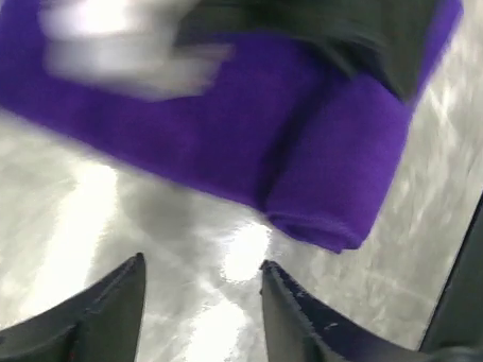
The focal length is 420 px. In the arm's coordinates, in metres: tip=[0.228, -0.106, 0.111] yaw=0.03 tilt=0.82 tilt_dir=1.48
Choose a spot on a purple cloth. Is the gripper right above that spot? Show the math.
Purple cloth: at (289, 139)
Going straight down, the gripper lands at: (190, 235)
Error right in the picture ≈ 0.056 m
Error up in the picture ≈ 0.057 m
Picture right, in the arm's axes = (cos(yaw), sin(yaw)) = (cos(0.03), sin(0.03)) = (1.000, 0.030)
Picture up, in the arm's axes = (-sin(yaw), cos(yaw)) = (-0.030, 1.000)
Move = error right × picture right + error up × picture up = 0.056 × (1.000, 0.030) + 0.057 × (-0.030, 1.000) = (0.054, 0.059) m
New position = tip + move = (0.228, -0.106) + (0.054, 0.059) = (0.282, -0.047) m
Length of the move = √(0.054² + 0.059²) = 0.080 m
Lined up (within 0.02 m)? 0.080 ≥ 0.02, so no
